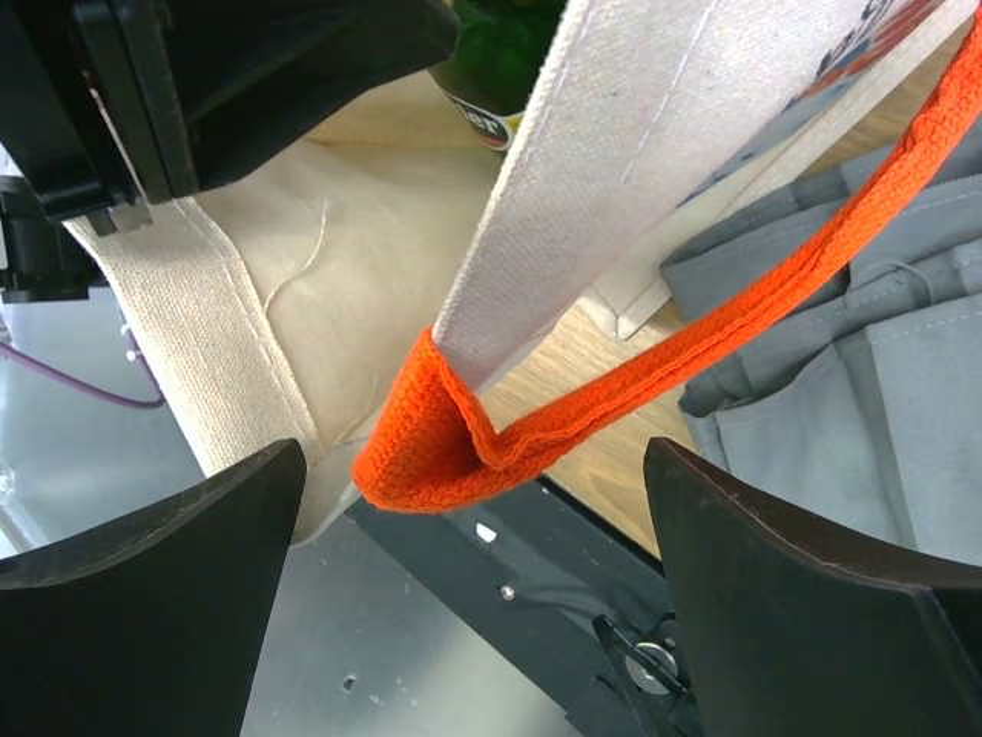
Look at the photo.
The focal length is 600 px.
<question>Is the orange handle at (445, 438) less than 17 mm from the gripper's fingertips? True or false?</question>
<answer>false</answer>
